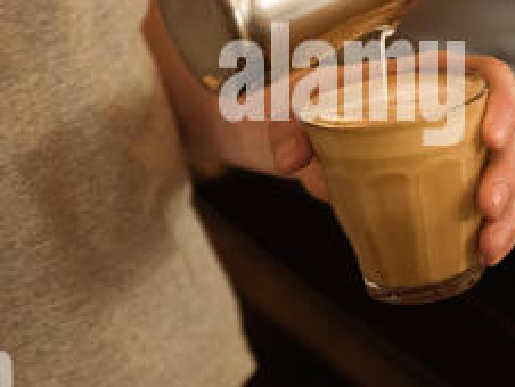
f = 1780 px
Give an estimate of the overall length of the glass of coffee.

Looks like 9.3 cm.

